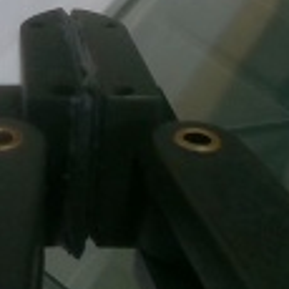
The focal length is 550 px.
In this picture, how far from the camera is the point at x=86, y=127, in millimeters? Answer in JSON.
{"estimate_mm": 89}
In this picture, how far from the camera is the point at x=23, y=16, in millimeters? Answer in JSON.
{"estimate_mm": 228}
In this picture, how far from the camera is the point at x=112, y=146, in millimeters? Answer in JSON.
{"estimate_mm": 90}
